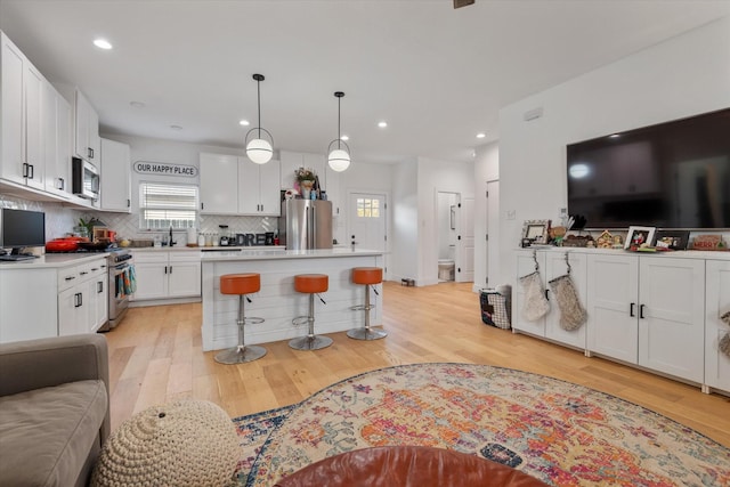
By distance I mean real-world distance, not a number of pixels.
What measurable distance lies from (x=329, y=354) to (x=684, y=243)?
3200mm

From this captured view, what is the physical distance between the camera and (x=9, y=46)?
8.04ft

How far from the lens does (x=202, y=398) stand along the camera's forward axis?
90.2 inches

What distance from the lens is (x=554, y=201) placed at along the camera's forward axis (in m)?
3.82

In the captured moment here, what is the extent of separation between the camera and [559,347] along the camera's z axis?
3.36 metres

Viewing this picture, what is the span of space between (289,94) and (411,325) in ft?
10.4

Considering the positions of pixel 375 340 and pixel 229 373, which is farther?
pixel 375 340

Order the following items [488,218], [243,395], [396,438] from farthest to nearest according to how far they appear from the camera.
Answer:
1. [488,218]
2. [243,395]
3. [396,438]

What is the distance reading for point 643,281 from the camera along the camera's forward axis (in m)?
2.68

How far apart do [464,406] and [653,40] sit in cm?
348

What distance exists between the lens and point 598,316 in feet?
9.84

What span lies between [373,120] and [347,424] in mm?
4122

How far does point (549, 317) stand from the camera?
3.41 metres

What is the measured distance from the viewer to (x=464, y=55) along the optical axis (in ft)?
10.2

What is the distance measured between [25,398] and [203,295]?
2.02m

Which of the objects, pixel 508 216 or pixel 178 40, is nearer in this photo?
pixel 178 40

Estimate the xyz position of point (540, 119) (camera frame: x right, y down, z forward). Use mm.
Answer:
(2107, -1496, 3953)

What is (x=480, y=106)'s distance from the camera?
435cm

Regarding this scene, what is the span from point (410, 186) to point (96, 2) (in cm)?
572

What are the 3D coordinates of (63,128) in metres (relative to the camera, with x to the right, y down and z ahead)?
(-3.19, -1.22, 3.47)

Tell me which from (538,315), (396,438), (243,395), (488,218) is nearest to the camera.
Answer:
(396,438)

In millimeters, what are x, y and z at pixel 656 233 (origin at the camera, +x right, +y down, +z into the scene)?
(2561, -90, 2887)

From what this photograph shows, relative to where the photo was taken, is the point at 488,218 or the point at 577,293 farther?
the point at 488,218
